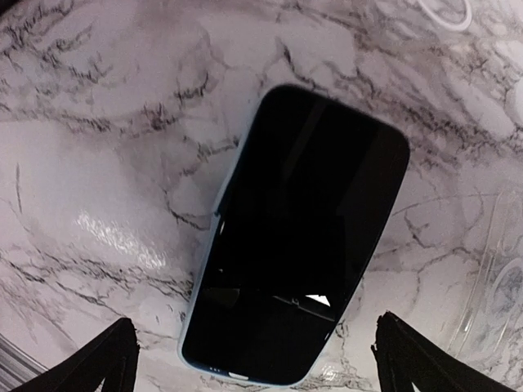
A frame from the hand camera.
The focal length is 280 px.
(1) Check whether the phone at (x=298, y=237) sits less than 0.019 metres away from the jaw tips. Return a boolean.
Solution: False
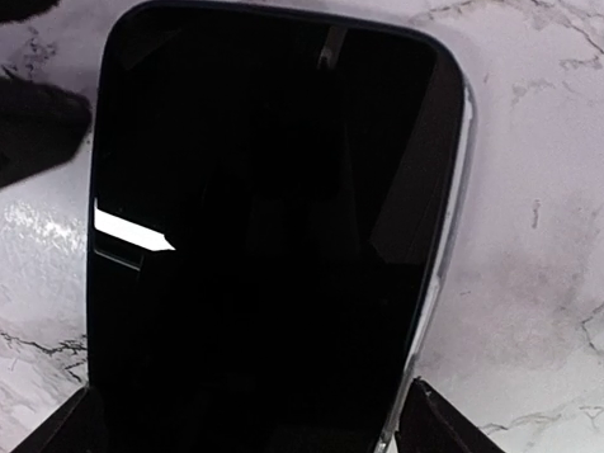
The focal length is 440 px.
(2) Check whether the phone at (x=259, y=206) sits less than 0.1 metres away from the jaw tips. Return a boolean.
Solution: True
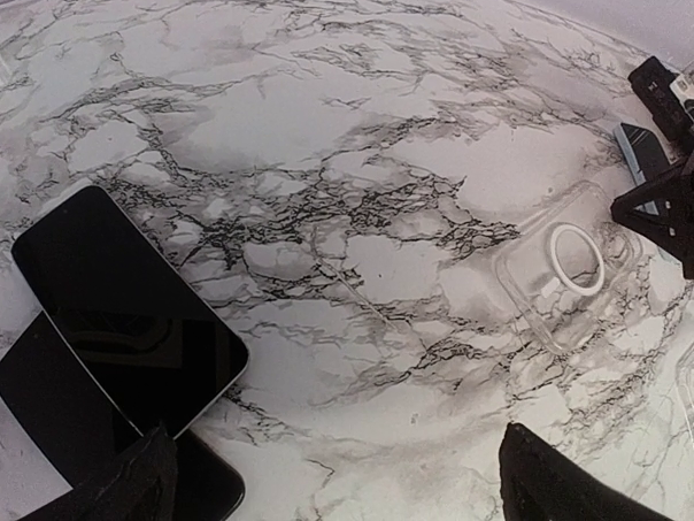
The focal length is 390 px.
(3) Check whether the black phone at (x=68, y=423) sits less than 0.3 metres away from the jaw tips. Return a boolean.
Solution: True
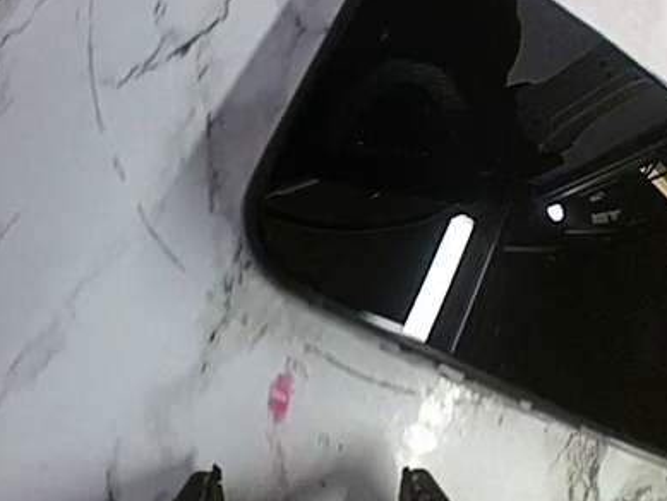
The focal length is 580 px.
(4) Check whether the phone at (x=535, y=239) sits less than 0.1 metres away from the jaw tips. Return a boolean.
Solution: True
